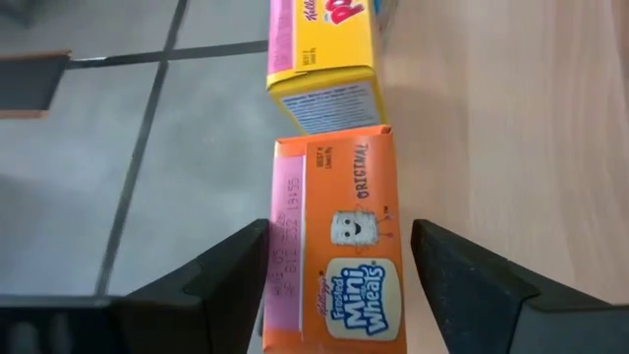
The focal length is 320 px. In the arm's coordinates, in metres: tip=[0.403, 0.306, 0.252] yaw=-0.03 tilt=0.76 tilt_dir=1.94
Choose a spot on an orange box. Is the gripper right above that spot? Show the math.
Orange box: at (339, 245)
Going straight down, the gripper lands at: (346, 235)
Gap right in the picture ≈ 0.003 m
Gap up in the picture ≈ -0.006 m
Picture right, in the arm's axes = (cos(yaw), sin(yaw)) = (cos(-0.03), sin(-0.03)) = (1.000, -0.030)
Picture up, in the arm's axes = (-sin(yaw), cos(yaw)) = (0.030, 1.000)
Move = gap right × picture right + gap up × picture up = 0.003 × (1.000, -0.030) + (-0.006) × (0.030, 1.000) = (0.003, -0.006) m
New position = tip + move = (0.403, 0.306) + (0.003, -0.006) = (0.406, 0.300) m
Length of the move = √(0.003² + (-0.006)²) = 0.007 m
Lined up (within 0.02 m)? 0.007 < 0.02, so yes
